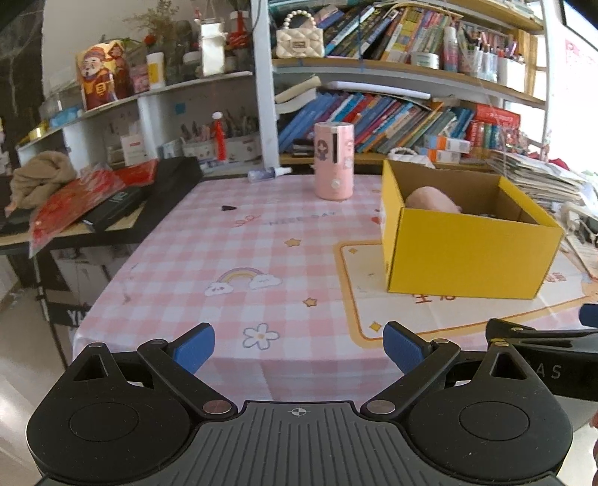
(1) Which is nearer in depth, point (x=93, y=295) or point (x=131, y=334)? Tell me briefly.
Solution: Point (x=131, y=334) is closer to the camera.
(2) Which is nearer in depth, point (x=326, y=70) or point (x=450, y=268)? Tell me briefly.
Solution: Point (x=450, y=268) is closer to the camera.
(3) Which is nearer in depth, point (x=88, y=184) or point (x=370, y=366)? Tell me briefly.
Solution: Point (x=370, y=366) is closer to the camera.
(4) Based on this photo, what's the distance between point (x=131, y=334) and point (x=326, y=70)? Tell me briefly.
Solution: The distance is about 30.5 inches.
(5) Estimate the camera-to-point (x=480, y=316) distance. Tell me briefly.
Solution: The depth is 11.6 inches.
